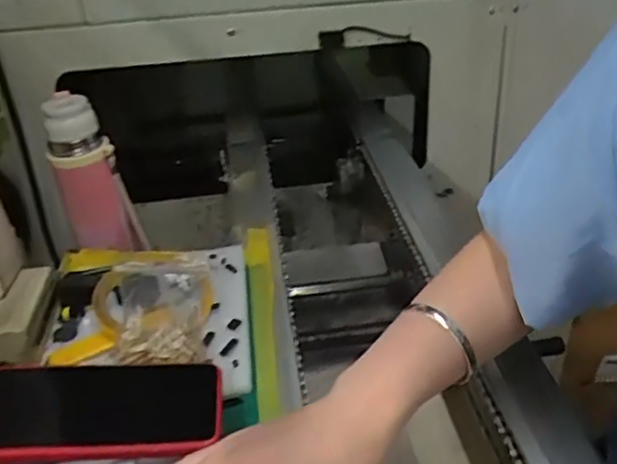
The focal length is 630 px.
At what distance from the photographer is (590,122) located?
29.5 cm

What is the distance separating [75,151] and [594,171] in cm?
50.4

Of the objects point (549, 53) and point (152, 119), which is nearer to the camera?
point (549, 53)

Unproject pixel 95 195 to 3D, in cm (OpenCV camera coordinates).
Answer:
(-22.8, -4.0, 68.2)

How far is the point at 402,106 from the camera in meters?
1.005

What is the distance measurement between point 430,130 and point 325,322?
342 mm

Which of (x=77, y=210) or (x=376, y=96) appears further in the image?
(x=376, y=96)

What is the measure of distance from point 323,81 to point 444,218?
21.06 inches

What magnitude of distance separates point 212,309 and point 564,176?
12.04 inches

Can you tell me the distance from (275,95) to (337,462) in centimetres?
106.4

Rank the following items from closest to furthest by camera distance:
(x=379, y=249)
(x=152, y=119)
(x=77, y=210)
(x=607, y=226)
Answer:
(x=607, y=226), (x=77, y=210), (x=379, y=249), (x=152, y=119)

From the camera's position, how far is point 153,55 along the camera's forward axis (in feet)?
2.489

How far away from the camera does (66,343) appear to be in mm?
505

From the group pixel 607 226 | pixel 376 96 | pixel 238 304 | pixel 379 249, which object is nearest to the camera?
pixel 607 226

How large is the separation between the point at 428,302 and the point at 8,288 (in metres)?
0.451

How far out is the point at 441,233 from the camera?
0.932 m

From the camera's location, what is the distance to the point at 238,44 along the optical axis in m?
0.775

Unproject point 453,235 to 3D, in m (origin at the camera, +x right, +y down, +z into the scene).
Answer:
(0.213, 0.005, 0.934)

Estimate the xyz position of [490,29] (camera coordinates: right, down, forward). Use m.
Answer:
(0.237, -0.265, 0.826)

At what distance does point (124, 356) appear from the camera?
18.26 inches

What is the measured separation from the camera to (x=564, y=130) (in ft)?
1.056

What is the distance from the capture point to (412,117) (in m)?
1.026

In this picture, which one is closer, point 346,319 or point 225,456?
point 225,456
